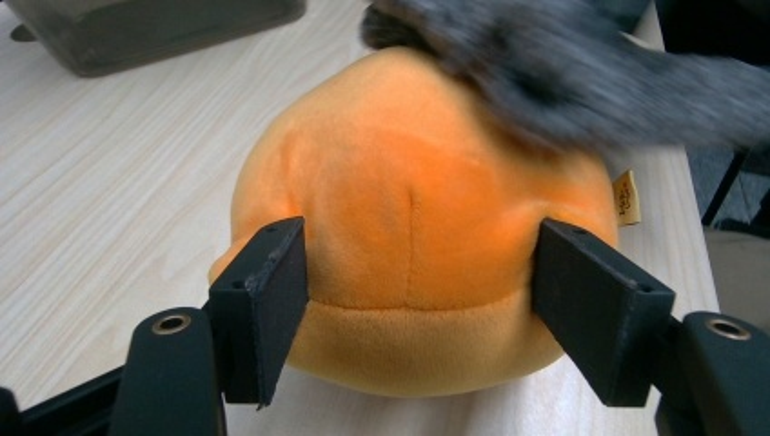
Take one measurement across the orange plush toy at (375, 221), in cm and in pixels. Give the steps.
Real size ~ 8.7 cm
Opposite edges: (254, 149), (538, 318)
Size in the image = sqrt((538 - 254)**2 + (318 - 149)**2) = 330 px
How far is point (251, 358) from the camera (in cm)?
6.8
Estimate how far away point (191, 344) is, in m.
0.061
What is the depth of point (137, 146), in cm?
25.0
